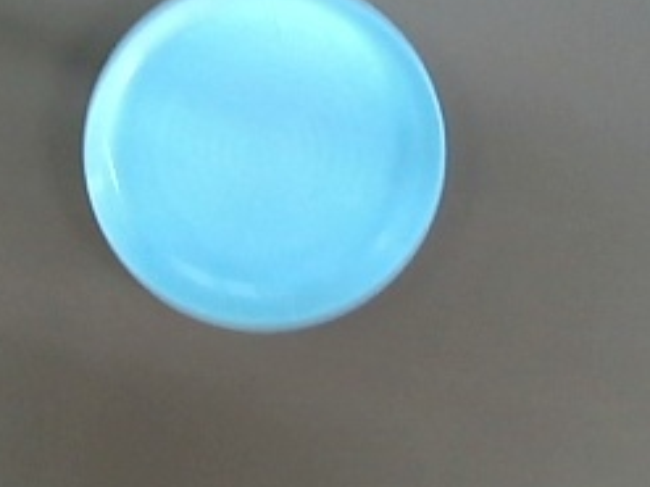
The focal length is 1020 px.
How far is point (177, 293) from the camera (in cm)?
54.8
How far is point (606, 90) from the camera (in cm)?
52.4
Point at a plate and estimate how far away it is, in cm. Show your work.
Position in the image: (264, 117)
Edges: (85, 151), (443, 151)
Span in pixels = 443 - 85 = 358 px
Actual span ≈ 18.5 cm
Distance from the camera = focal length × actual span / span in pixels = 1020 × 18.5 / 358 = 52.7 cm
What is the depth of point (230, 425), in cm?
58.0
